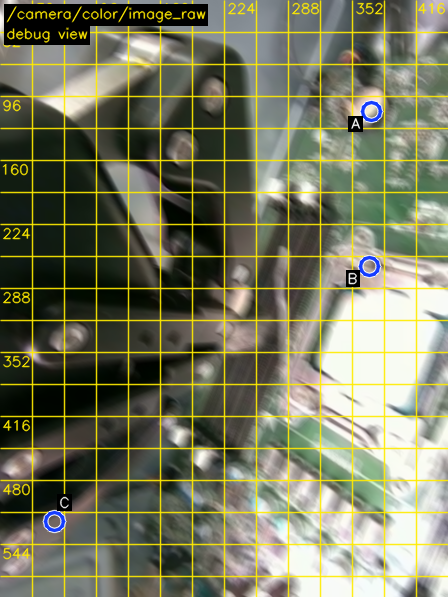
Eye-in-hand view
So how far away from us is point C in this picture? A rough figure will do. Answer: 88 mm
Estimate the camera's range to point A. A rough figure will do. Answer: 188 mm
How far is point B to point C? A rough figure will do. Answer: 152 mm
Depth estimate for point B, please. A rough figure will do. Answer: 171 mm
